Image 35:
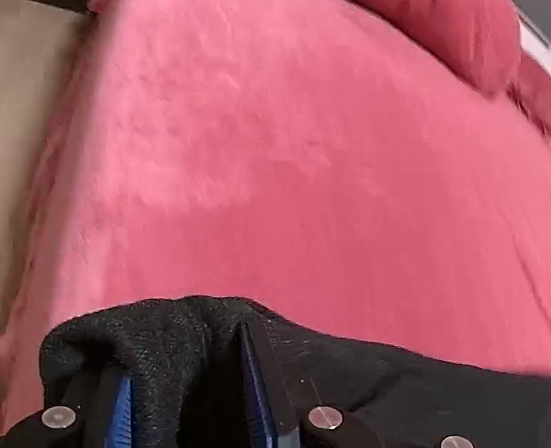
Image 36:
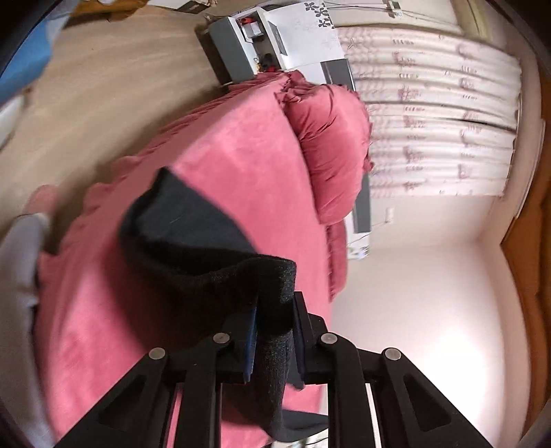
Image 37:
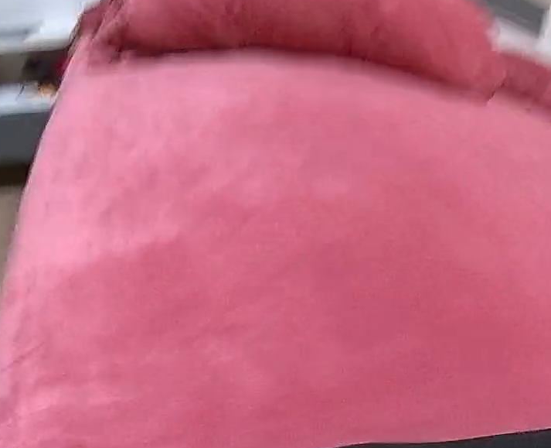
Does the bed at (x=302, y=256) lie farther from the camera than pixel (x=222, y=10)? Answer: Nope.
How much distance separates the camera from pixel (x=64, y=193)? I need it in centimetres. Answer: 32
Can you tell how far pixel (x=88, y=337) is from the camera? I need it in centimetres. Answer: 20
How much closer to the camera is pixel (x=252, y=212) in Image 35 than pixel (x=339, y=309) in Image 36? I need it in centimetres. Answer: 213
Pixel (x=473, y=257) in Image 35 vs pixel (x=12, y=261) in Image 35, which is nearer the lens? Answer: pixel (x=473, y=257) in Image 35
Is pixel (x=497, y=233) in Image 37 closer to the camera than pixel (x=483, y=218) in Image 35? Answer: Yep.
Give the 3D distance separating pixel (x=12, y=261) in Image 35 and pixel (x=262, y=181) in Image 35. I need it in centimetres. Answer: 54
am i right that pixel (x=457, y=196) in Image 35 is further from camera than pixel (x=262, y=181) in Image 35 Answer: Yep.
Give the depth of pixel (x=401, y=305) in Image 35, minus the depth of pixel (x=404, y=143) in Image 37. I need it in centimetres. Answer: -15
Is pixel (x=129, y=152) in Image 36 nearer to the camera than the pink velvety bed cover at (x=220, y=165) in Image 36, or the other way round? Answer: pink velvety bed cover at (x=220, y=165) in Image 36
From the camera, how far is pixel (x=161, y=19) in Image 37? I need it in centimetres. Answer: 72
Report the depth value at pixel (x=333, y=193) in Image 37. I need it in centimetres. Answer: 35
